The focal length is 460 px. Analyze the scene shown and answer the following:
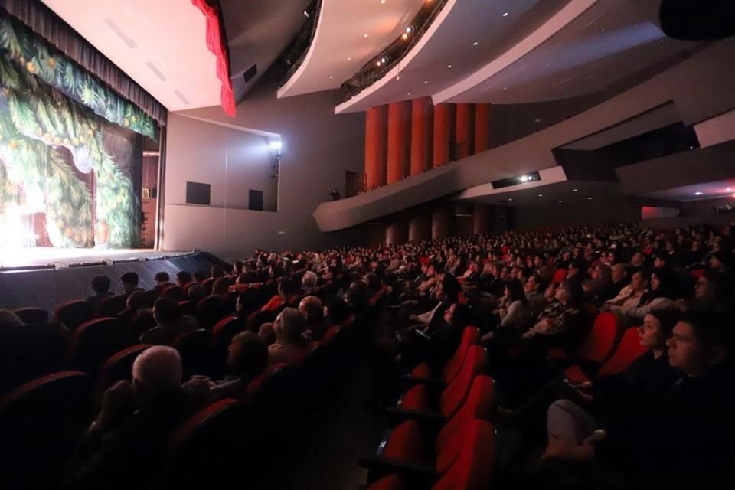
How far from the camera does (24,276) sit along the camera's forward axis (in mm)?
5777

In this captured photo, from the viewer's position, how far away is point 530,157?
11758 mm

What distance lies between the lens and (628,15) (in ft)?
30.3

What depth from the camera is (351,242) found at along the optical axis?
17.3 m

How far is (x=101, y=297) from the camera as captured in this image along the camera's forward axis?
3.92 meters

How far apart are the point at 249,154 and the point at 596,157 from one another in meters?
10.4

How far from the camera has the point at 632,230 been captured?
434 inches

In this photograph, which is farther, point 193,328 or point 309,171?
point 309,171

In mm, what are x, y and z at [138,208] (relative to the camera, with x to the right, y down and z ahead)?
(-6233, -992, 12648)

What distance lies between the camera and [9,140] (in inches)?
320

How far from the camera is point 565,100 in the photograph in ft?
53.7

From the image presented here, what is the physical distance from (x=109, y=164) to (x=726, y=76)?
12.4 metres

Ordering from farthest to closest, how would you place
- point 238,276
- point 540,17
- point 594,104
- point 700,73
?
1. point 594,104
2. point 540,17
3. point 700,73
4. point 238,276

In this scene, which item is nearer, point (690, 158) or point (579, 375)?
point (579, 375)

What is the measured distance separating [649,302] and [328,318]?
2.42 m

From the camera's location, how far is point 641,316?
3.37m

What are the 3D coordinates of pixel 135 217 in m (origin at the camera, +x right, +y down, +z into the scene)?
(-6.22, -0.73, 12.42)

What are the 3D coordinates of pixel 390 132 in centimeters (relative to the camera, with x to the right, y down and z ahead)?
(89, -427, 1767)

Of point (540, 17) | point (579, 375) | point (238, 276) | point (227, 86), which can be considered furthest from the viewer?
point (540, 17)

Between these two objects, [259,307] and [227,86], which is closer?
[259,307]

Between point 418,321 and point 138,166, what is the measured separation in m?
11.2

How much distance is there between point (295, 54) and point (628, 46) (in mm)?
9383

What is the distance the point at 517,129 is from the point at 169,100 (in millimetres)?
12017
